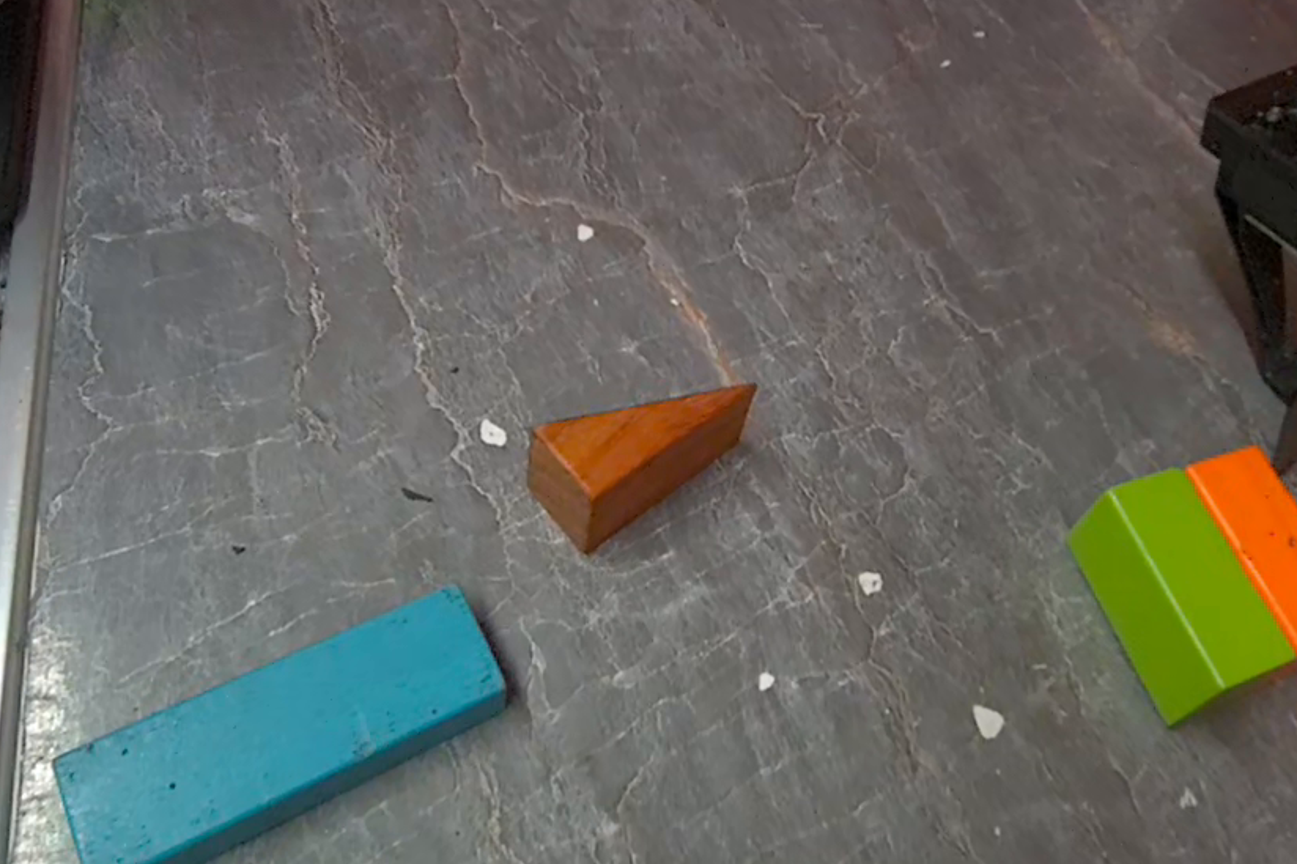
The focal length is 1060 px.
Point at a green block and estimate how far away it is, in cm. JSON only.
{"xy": [1186, 608], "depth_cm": 29.2}
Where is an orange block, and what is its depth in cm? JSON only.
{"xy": [1280, 550], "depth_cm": 31.0}
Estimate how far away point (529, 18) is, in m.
0.398
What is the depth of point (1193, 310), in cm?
40.0
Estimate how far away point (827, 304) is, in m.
0.359
